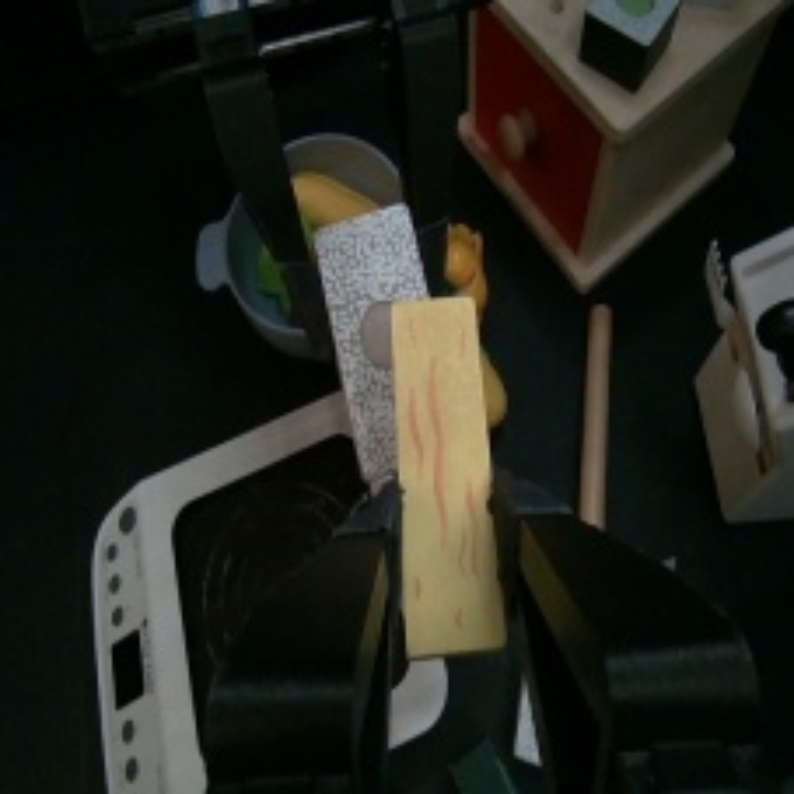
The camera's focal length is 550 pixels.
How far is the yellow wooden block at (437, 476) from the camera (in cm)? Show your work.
Actual span ≈ 2.3 cm
Edge pixels: (400, 480), (491, 472)
Apparent span = sqrt((491 - 400)^2 + (480 - 472)^2) = 91 px
Depth = focal length * actual span / apparent span = 550 * 2.3 / 91 = 13.9 cm
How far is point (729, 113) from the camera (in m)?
0.401
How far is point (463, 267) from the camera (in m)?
0.381
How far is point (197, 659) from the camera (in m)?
0.310
